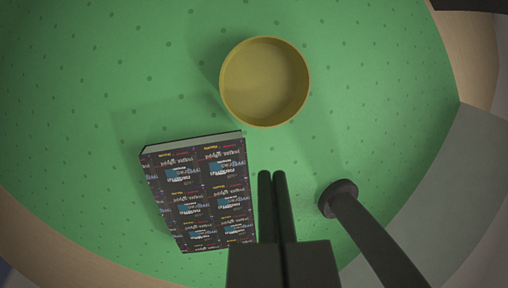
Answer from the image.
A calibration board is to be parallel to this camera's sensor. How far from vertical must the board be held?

64°

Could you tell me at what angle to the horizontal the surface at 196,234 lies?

0°

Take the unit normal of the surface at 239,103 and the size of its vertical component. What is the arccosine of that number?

0°

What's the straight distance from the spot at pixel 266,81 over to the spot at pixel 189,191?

18 centimeters

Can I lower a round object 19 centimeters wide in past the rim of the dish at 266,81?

Nope

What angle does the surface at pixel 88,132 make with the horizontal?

0°

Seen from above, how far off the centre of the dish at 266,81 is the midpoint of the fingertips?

5 centimeters

